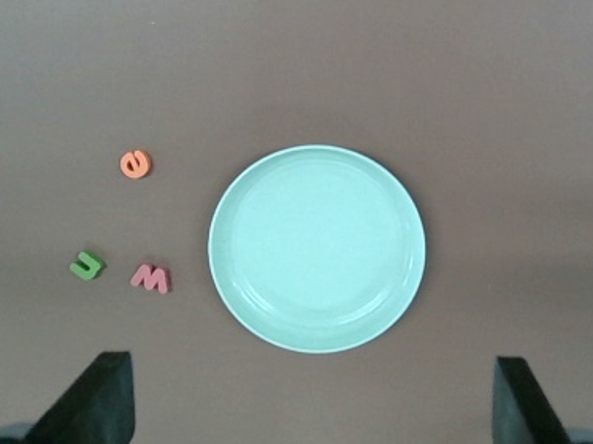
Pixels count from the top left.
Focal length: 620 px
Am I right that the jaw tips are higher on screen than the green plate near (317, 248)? Nope.
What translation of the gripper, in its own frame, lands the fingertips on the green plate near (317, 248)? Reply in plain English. It's 24 millimeters left, 85 millimeters down and 413 millimeters forward in the gripper's frame.
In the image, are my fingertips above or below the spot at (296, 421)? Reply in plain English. In the image, the fingertips are above the spot at (296, 421).
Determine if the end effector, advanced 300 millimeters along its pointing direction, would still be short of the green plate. Yep.
